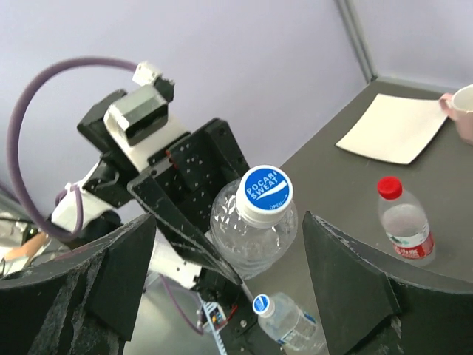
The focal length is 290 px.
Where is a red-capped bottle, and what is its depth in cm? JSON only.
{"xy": [403, 217], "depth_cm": 43.3}
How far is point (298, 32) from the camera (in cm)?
81.6
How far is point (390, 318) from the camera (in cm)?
6.9
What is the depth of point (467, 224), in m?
0.526
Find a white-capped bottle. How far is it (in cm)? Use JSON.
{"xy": [253, 216], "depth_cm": 16.0}
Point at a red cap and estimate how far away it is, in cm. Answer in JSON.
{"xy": [389, 186], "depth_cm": 40.8}
